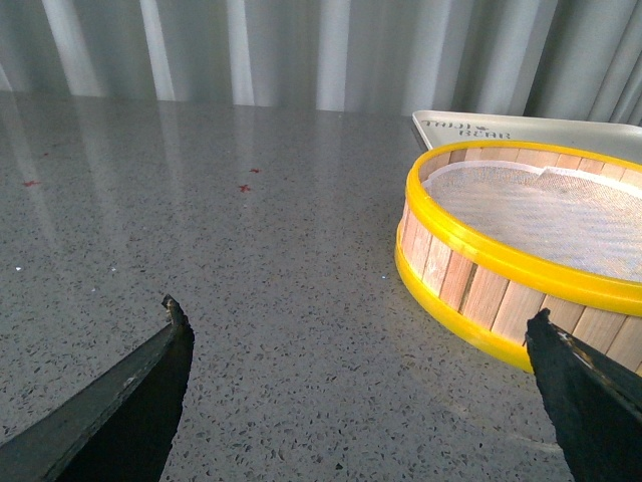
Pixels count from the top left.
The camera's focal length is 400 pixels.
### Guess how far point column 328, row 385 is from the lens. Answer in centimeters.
21.0 cm

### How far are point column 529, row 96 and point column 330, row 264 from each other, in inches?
24.7 in

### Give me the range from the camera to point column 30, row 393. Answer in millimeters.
199 mm

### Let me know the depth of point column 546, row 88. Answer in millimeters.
701 mm

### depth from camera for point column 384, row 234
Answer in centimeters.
34.7 cm

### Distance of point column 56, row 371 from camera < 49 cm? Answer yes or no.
yes

